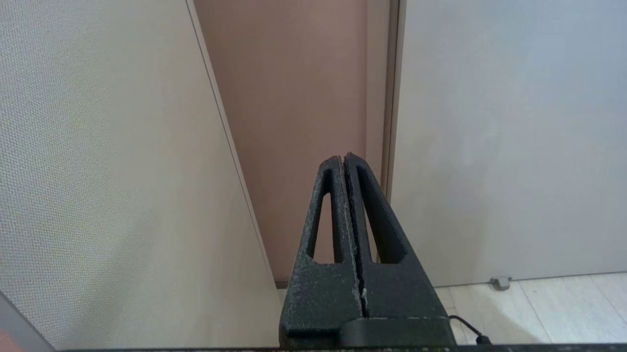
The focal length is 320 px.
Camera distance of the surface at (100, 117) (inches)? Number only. 10
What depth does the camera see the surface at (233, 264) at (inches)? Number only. 21
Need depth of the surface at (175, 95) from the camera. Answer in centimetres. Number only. 38
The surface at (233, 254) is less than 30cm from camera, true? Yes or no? No
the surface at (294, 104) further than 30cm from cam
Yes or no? Yes
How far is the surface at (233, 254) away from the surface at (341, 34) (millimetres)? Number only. 419
